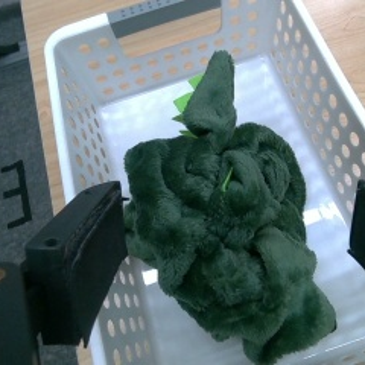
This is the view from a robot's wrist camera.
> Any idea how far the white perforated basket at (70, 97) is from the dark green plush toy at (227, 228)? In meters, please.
0.147
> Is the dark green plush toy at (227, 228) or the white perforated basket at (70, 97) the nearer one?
dark green plush toy
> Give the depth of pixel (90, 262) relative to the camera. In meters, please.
0.077
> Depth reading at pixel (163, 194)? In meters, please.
0.162
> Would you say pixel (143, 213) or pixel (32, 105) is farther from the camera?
pixel (32, 105)
